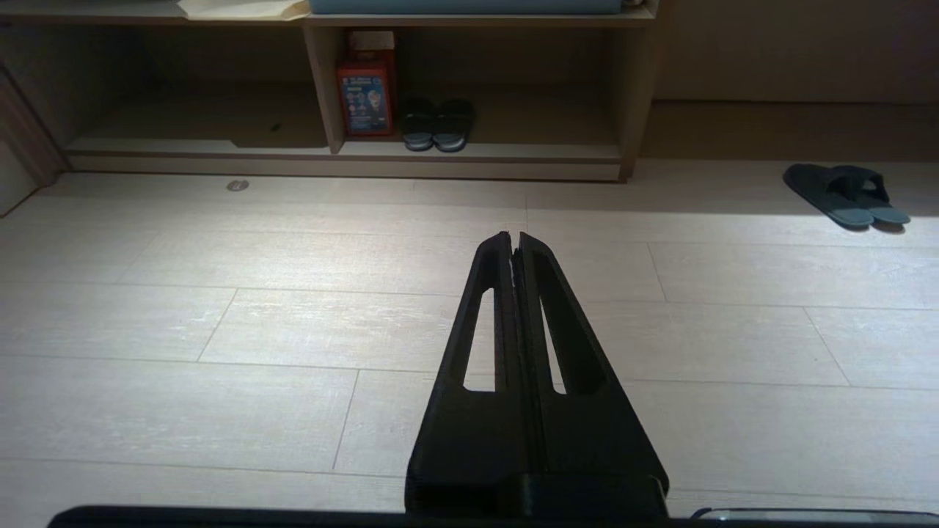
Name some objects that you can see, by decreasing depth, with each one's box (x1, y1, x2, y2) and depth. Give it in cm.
1. wooden shelf unit: [0, 0, 669, 180], 154.6 cm
2. dark slipper: [400, 99, 438, 151], 138.5 cm
3. dark slipper: [433, 100, 475, 153], 137.9 cm
4. red box: [337, 62, 394, 136], 128.5 cm
5. dark slipper: [832, 166, 911, 224], 123.1 cm
6. dark slipper: [783, 164, 874, 229], 122.6 cm

